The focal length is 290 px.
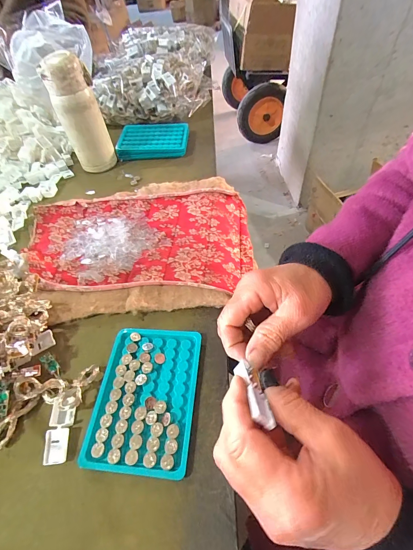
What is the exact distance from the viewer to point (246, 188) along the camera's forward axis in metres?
1.587

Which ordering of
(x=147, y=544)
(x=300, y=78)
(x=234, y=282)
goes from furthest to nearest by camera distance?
(x=300, y=78) → (x=234, y=282) → (x=147, y=544)

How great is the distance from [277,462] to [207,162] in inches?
18.43

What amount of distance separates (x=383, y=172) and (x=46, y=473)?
475 millimetres

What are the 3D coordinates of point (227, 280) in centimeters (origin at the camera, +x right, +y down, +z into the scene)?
(2.6, 0.7, 35.9)

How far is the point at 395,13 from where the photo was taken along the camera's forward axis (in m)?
0.833

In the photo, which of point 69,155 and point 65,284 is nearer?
point 65,284

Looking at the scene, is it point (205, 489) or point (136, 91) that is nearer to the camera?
point (205, 489)

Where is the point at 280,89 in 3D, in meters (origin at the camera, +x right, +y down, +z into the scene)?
(0.410, -1.035, 1.570)

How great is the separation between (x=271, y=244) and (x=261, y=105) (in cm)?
85.7

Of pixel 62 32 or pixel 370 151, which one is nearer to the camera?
pixel 62 32

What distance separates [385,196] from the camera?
313 millimetres

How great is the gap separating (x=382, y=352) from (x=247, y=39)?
1.659 metres

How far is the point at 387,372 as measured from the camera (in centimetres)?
23.1

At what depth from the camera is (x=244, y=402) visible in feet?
0.651

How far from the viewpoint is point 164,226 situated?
41.9cm

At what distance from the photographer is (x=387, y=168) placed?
35.4 centimetres

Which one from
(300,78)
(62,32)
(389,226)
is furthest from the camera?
(300,78)

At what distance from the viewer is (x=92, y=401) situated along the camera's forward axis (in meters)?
0.290

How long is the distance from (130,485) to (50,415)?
103 millimetres

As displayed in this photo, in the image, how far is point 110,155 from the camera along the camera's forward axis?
526mm

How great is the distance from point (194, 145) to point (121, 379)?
1.461 feet

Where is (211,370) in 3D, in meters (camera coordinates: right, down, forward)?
(0.005, 0.098, 0.297)
